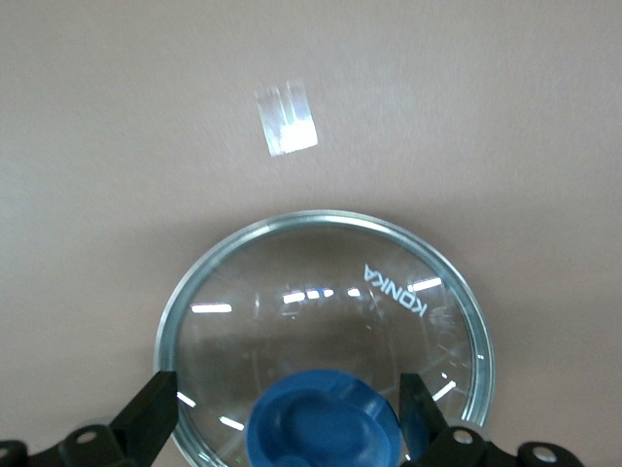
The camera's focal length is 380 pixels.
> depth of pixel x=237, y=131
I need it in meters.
It's roughly 0.180 m from the lens.
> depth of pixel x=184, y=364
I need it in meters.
It's roughly 0.194 m from the lens.
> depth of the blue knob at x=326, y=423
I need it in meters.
It's roughly 0.144 m from the lens.
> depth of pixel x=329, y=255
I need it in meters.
It's roughly 0.185 m from the lens.
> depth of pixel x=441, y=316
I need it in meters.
It's roughly 0.188 m from the lens.
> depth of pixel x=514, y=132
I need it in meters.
It's roughly 0.178 m from the lens.
